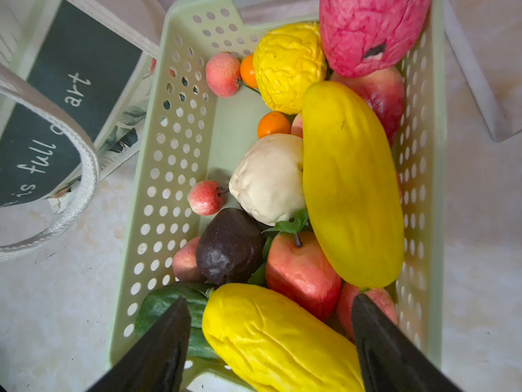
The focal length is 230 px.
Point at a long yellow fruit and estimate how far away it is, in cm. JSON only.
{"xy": [349, 176], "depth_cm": 12.7}
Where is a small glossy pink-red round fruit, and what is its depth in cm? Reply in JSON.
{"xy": [205, 197], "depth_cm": 22.1}
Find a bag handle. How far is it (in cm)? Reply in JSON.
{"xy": [3, 83], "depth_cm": 13.7}
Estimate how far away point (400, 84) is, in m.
0.168
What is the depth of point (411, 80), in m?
0.162
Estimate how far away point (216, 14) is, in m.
0.204
